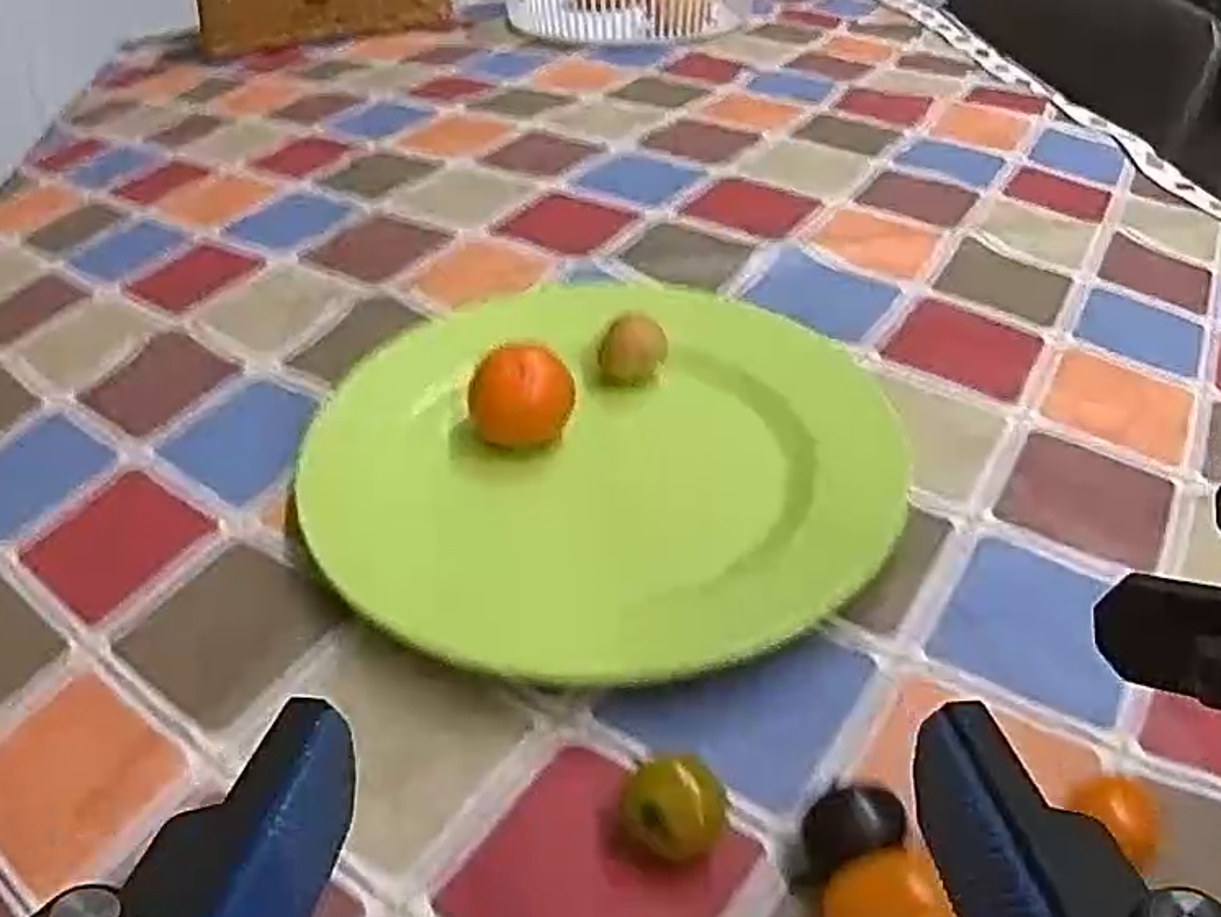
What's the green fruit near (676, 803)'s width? 1.1 inches.
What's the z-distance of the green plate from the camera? 14.2 inches.
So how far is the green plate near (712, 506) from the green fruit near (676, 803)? 5.4 inches.
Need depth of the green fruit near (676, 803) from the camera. 9.6 inches.
